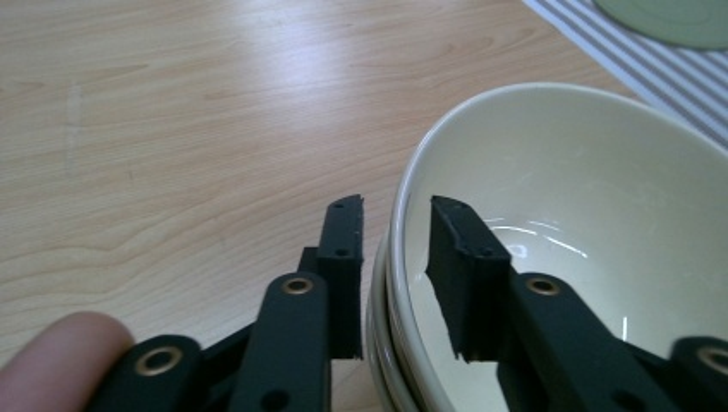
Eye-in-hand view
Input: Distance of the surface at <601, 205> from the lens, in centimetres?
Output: 16 cm.
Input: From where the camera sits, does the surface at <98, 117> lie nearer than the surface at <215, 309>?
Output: No.
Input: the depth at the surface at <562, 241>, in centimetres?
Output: 17 cm.
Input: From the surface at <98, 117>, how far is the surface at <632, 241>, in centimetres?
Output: 32 cm.
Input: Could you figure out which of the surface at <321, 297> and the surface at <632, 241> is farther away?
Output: The surface at <632, 241>.
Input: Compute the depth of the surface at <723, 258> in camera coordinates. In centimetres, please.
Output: 13 cm.
